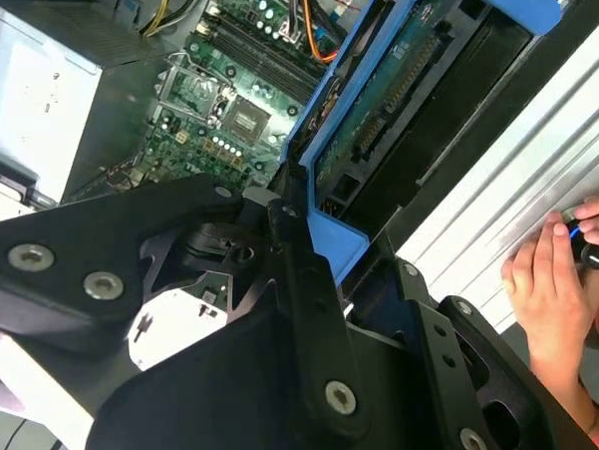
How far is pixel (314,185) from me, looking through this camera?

14.0 cm.

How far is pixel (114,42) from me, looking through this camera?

33.7 cm.

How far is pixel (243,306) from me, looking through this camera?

10.1 cm.

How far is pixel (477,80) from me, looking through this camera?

10.9 cm.

